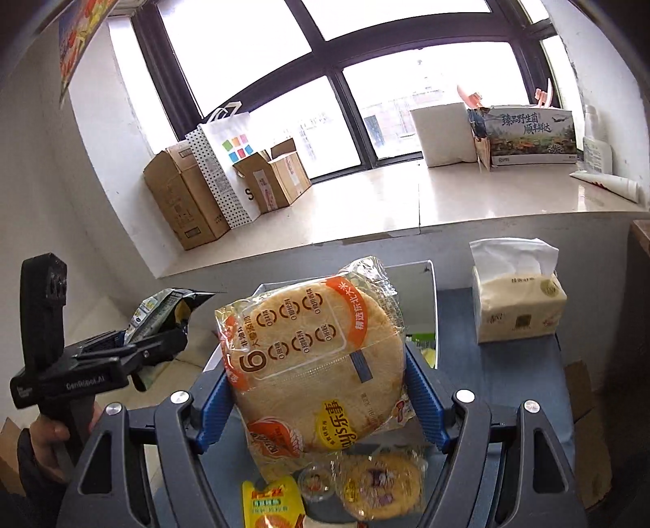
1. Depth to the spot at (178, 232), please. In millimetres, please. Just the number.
878
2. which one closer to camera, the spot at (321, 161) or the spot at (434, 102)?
spot at (434, 102)
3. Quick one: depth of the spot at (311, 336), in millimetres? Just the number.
97
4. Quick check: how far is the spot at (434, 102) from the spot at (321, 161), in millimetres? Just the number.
505
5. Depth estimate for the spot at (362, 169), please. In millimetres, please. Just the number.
855
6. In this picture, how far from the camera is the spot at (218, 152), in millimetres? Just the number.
702
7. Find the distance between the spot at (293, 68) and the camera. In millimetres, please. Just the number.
676
